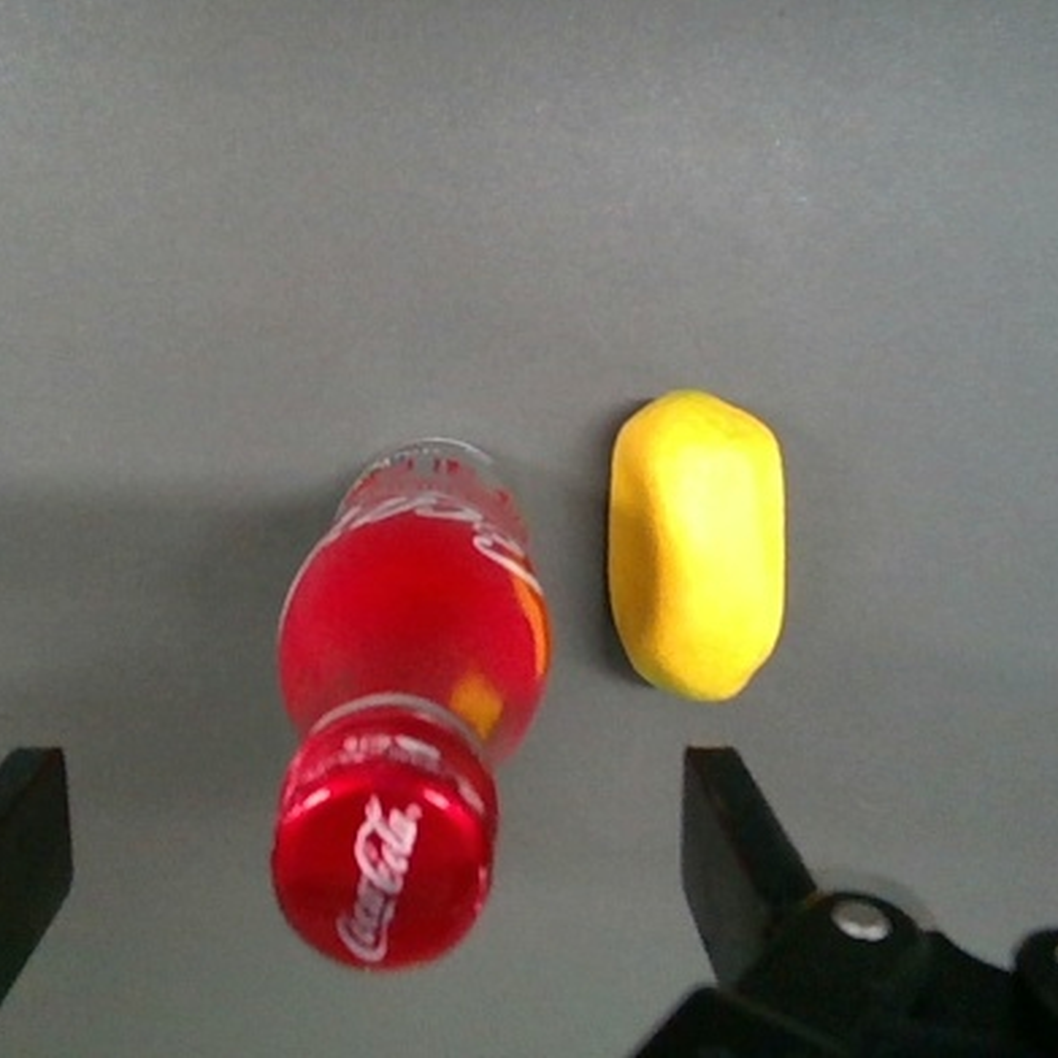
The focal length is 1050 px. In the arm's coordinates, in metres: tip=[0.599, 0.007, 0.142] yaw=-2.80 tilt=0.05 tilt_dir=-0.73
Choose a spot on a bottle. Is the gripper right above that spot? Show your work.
Bottle: at (412, 626)
Where the gripper would land: (364, 767)
Offset right in the picture ≈ 0.007 m
Offset up in the picture ≈ 0.018 m
Picture right, in the arm's axes = (cos(yaw), sin(yaw)) = (cos(-2.80), sin(-2.80)) = (-0.942, -0.335)
Picture up, in the arm's axes = (-sin(yaw), cos(yaw)) = (0.335, -0.942)
Move = offset right * picture right + offset up * picture up = 0.007 * (-0.942, -0.335) + 0.018 * (0.335, -0.942) = (-0.001, -0.019) m
New position = tip + move = (0.599, 0.007) + (-0.001, -0.019) = (0.598, -0.012) m
Length of the move = sqrt((-0.001)^2 + (-0.019)^2) = 0.019 m
Lined up (within 0.02 m)? 0.019 < 0.02, so yes
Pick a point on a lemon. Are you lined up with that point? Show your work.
Lemon: at (696, 469)
Where the gripper would land: (364, 767)
Offset right in the picture ≈ 0.073 m
Offset up in the picture ≈ 0.027 m
Picture right, in the arm's axes = (cos(yaw), sin(yaw)) = (cos(-2.80), sin(-2.80)) = (-0.942, -0.335)
Picture up, in the arm's axes = (-sin(yaw), cos(yaw)) = (0.335, -0.942)
Move = offset right * picture right + offset up * picture up = 0.073 * (-0.942, -0.335) + 0.027 * (0.335, -0.942) = (-0.060, -0.050) m
New position = tip + move = (0.599, 0.007) + (-0.060, -0.050) = (0.539, -0.043) m
Length of the move = sqrt((-0.060)^2 + (-0.050)^2) = 0.078 m
Lined up (within 0.02 m)? 0.078 >= 0.02, so no
